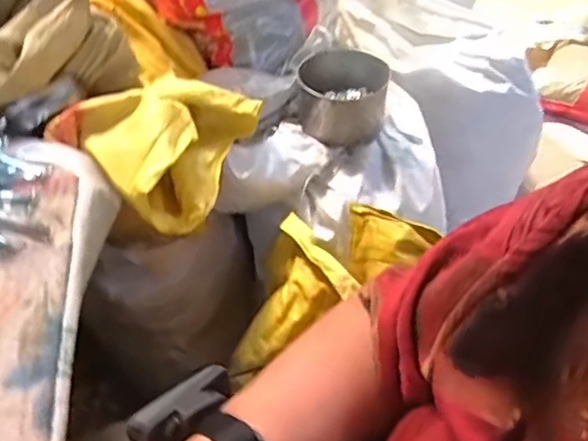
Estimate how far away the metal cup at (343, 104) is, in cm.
86.5
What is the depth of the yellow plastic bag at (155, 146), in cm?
70.3
